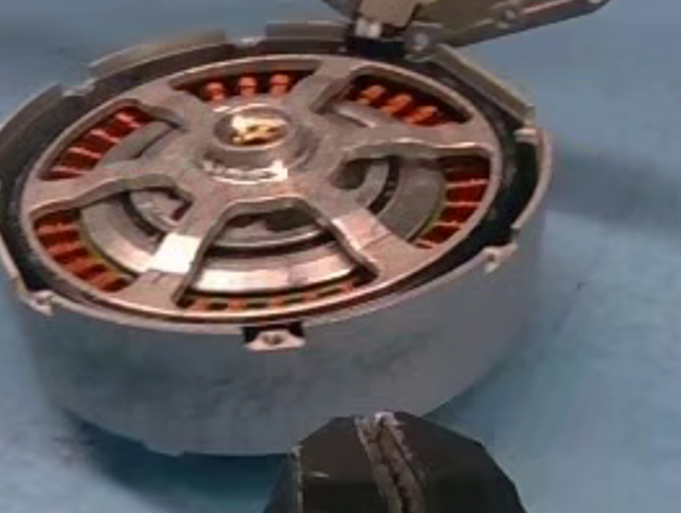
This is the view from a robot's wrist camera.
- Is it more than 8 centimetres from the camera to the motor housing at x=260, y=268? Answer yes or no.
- Yes
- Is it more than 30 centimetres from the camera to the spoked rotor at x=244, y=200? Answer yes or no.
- No
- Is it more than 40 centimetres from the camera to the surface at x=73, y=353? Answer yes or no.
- No
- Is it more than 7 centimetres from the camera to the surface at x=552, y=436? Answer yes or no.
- Yes
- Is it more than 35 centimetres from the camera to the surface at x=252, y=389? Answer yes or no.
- No
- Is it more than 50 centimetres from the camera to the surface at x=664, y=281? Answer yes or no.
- No
